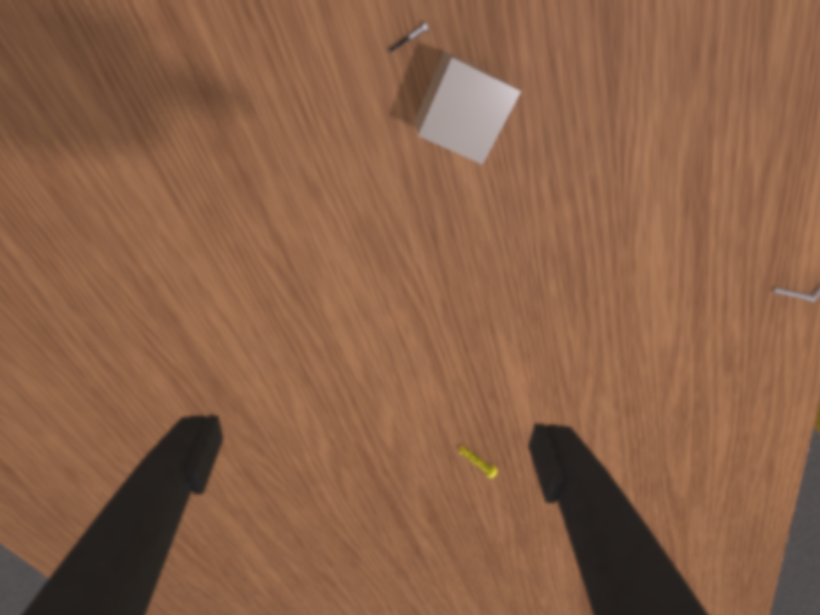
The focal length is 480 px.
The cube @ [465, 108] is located 9 inches from the end effector's fingertips.
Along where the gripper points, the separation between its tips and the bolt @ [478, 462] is 10 inches.
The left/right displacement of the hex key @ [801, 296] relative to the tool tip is 12 inches right.
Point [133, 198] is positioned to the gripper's left.
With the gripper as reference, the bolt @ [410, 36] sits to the right.
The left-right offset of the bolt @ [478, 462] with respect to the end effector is 4 inches right.
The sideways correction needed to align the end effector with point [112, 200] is 7 inches left.
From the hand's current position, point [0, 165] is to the left.
